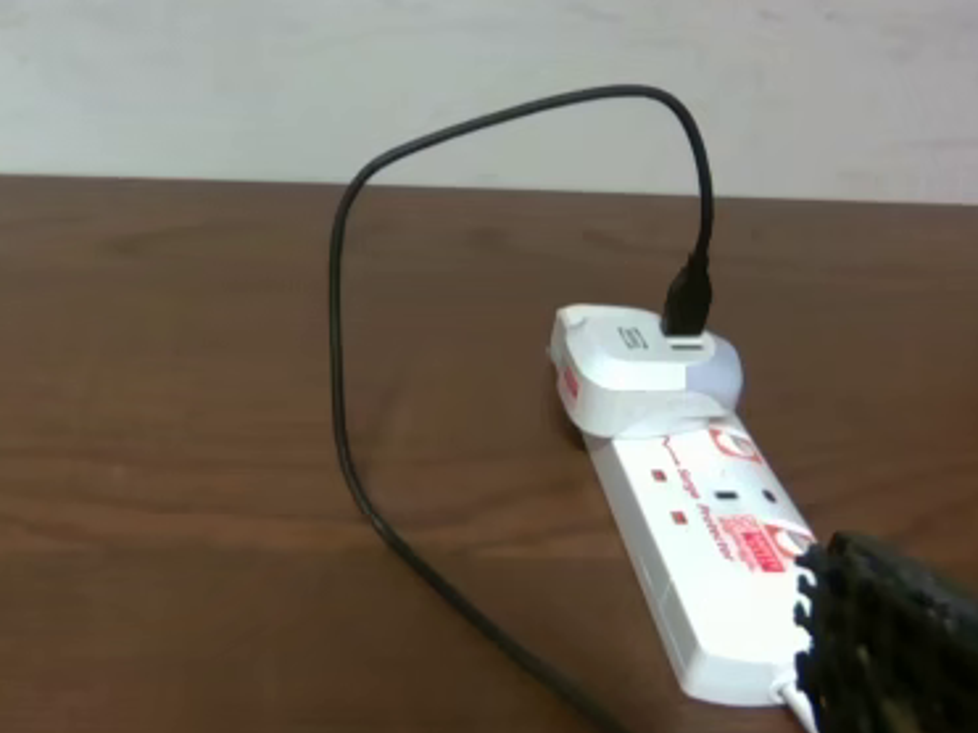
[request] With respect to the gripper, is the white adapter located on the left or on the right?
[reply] right
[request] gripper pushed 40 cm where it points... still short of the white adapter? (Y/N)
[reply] N
